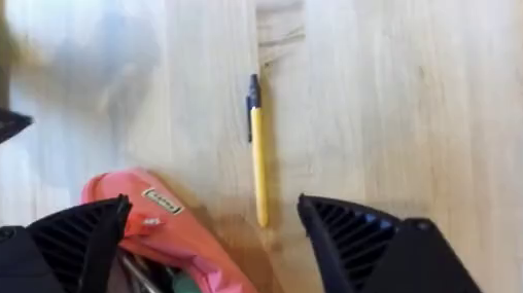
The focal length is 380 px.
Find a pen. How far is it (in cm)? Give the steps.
Pixel: (253, 101)
Opposite edges: (252, 75), (261, 226)
Size in pixels = sqrt((261 - 252)^2 + (226 - 75)^2) = 151 px
Real size: about 14.5 cm
Depth = focal length * real size / size in pixels = 380 * 14.5 / 151 = 36.5 cm
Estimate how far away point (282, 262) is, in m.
0.36
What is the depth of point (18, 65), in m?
0.42
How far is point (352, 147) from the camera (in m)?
0.35
